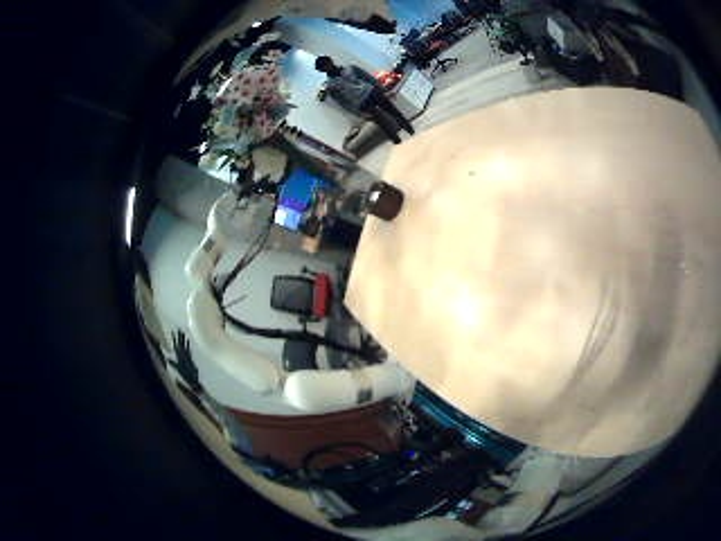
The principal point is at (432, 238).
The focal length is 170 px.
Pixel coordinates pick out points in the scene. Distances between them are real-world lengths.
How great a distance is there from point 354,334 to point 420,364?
188.1 cm

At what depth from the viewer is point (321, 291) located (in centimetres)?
156.4

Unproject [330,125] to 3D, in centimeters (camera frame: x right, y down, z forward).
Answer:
(-235.8, -260.8, 303.3)

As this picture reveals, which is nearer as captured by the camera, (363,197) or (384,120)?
(363,197)

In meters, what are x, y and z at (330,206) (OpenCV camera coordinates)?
(-0.780, -0.245, 1.153)

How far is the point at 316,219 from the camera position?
113.1 centimetres

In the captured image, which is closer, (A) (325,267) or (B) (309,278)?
(B) (309,278)

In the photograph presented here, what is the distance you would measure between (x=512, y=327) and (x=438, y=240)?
24.1 cm

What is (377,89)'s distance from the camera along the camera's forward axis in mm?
1420

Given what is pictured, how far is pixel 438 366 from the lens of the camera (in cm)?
29.5

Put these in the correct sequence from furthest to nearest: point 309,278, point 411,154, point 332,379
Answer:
1. point 309,278
2. point 411,154
3. point 332,379

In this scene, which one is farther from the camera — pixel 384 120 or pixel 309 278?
pixel 309 278

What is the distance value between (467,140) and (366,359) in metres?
1.755

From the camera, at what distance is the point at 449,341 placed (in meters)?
0.299

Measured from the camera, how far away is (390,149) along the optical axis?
8.137 feet

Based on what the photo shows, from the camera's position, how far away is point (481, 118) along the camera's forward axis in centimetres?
41.4

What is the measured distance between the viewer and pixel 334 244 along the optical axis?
2185 mm

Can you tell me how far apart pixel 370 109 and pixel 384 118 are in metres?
0.196

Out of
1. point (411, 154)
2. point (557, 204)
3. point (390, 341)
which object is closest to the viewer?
point (557, 204)

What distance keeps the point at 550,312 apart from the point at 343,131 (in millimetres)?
4657

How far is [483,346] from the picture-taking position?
0.255 m

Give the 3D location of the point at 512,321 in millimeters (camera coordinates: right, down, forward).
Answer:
(129, 133, 239)

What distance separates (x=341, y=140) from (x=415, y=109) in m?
2.219
